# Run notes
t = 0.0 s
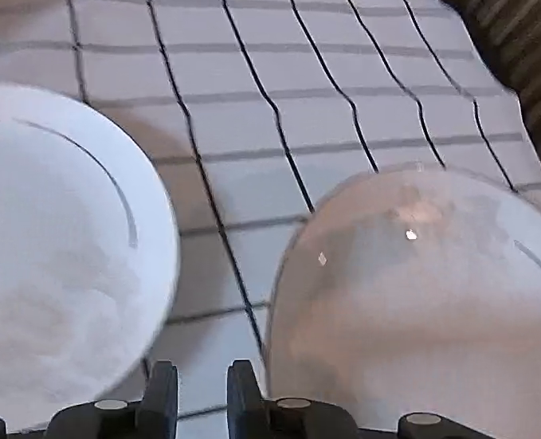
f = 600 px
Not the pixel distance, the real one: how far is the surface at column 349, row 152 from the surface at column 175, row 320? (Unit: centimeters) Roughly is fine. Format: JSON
{"answer_cm": 14}
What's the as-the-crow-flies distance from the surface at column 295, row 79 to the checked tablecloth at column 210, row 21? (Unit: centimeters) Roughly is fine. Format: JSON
{"answer_cm": 6}
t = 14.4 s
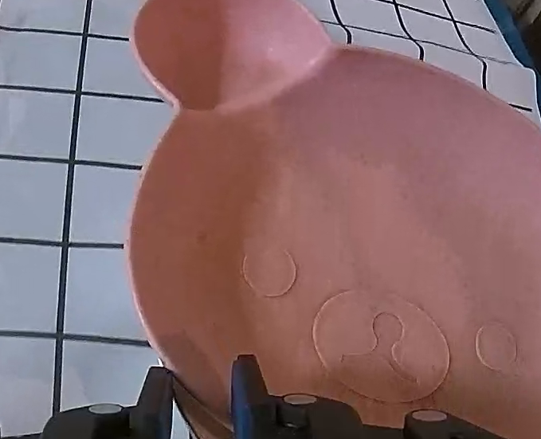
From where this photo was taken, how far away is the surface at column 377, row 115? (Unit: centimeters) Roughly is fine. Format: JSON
{"answer_cm": 23}
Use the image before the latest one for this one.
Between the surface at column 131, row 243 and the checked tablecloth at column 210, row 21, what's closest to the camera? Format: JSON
{"answer": "surface at column 131, row 243"}
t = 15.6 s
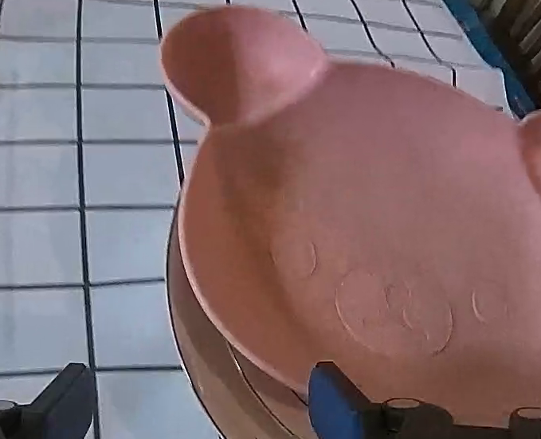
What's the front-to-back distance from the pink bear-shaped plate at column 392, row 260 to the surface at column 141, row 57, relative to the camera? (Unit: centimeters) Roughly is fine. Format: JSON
{"answer_cm": 6}
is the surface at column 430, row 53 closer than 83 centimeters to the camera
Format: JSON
{"answer": true}
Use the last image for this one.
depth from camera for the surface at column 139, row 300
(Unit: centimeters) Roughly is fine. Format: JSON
{"answer_cm": 24}
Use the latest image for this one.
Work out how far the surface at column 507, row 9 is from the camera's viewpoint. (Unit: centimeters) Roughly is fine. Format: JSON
{"answer_cm": 114}
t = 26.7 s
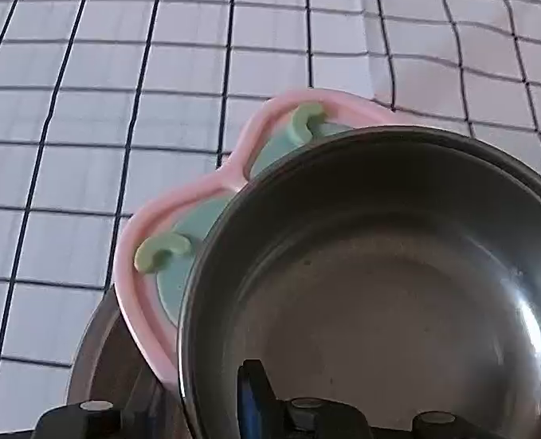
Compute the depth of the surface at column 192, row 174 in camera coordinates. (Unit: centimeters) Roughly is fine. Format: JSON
{"answer_cm": 30}
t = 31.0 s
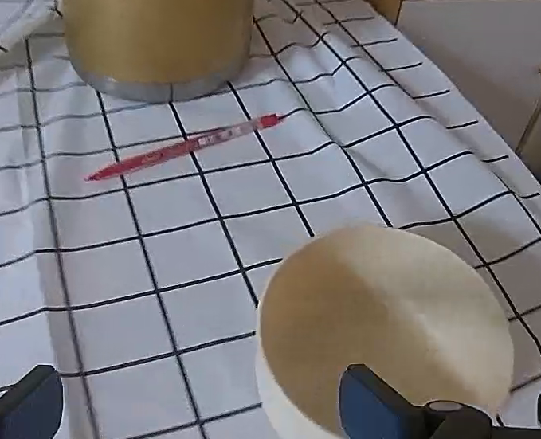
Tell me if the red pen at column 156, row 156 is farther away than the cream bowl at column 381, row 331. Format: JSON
{"answer": true}
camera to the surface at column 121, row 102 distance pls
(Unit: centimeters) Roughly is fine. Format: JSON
{"answer_cm": 42}
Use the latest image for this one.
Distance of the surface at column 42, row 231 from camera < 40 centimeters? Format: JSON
{"answer": true}
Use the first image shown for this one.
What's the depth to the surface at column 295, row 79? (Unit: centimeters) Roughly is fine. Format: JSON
{"answer_cm": 34}
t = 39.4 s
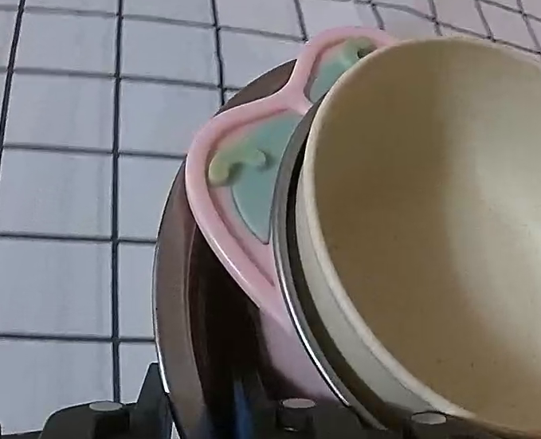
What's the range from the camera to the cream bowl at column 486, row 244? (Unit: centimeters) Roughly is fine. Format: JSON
{"answer_cm": 17}
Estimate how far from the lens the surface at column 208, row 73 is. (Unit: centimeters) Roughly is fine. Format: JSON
{"answer_cm": 27}
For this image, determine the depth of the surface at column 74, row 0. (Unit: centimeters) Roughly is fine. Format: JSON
{"answer_cm": 27}
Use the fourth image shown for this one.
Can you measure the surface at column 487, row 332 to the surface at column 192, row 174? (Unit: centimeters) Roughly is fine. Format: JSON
{"answer_cm": 18}
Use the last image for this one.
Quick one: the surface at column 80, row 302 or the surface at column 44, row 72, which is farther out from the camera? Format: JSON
{"answer": "surface at column 44, row 72"}
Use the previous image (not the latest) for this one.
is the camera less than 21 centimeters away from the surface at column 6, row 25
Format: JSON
{"answer": false}
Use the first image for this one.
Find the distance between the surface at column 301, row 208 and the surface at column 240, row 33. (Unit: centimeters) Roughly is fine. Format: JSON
{"answer_cm": 12}
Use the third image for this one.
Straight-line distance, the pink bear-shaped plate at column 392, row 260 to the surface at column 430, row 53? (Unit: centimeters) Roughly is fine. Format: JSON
{"answer_cm": 21}
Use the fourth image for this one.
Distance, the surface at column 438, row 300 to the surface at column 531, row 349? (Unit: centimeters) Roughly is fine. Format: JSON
{"answer_cm": 3}
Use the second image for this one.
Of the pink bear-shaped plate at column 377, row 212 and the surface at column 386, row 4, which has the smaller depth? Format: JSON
{"answer": "pink bear-shaped plate at column 377, row 212"}
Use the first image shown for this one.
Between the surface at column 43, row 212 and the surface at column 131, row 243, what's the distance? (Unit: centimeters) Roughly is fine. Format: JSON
{"answer_cm": 4}
